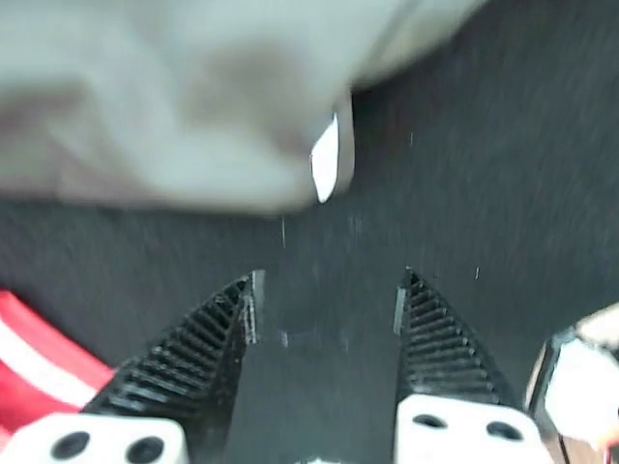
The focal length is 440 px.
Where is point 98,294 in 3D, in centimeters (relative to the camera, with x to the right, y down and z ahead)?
(-10.7, 3.6, 23.5)

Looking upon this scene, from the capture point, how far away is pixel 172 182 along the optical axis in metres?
0.180

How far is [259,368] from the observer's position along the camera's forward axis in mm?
273

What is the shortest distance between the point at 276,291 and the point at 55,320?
0.119 meters

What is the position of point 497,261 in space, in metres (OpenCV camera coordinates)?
(0.108, 0.019, 0.240)

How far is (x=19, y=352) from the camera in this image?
0.220m

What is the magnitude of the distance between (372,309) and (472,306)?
2.24 inches

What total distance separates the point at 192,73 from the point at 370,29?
64 millimetres

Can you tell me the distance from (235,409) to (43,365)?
11.9cm

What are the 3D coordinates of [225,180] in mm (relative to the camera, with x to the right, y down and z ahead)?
(-30, -19, 179)

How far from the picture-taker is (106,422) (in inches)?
2.88

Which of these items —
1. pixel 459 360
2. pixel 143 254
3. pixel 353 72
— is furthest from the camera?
pixel 143 254

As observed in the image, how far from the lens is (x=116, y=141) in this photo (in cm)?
17.5

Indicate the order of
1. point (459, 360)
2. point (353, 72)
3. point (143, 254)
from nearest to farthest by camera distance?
point (459, 360) → point (353, 72) → point (143, 254)

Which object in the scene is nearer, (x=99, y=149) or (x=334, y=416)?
(x=99, y=149)

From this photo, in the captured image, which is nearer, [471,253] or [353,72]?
[353,72]

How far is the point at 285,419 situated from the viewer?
0.296m

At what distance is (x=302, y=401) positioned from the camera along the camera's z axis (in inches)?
11.39

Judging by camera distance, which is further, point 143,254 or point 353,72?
point 143,254

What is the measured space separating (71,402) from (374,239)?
0.606ft

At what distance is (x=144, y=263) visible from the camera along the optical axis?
230mm

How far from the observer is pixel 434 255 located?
24.1 centimetres

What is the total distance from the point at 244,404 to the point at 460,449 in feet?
0.780
